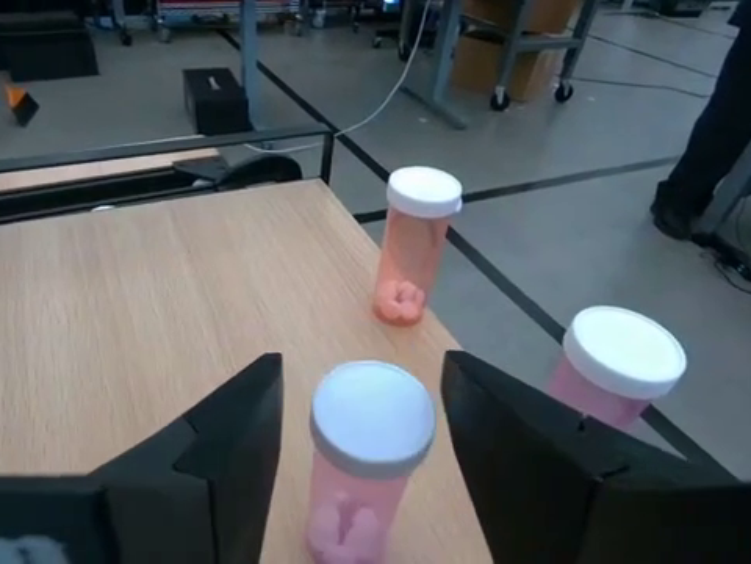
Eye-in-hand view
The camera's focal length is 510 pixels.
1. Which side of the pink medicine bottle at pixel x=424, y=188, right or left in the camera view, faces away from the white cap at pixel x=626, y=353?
left
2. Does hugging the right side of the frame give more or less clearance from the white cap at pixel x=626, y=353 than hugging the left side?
less
